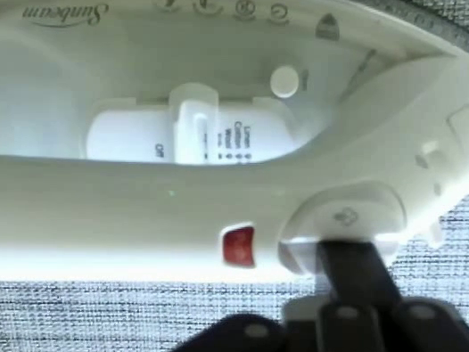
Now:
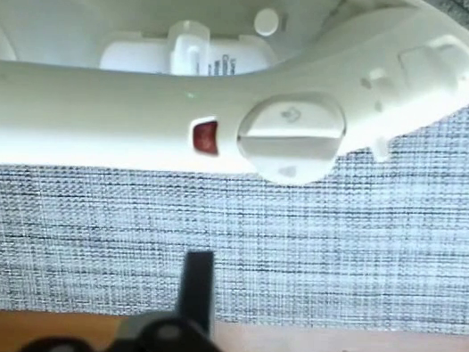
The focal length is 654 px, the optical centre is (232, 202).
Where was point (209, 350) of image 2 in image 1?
on the gripper
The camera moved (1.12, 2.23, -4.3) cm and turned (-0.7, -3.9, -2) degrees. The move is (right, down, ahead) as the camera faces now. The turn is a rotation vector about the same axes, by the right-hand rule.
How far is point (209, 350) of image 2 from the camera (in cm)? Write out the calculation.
In image 1: it moves with the camera, so can't triangulate
Estimated depth ≈ 11.5 cm
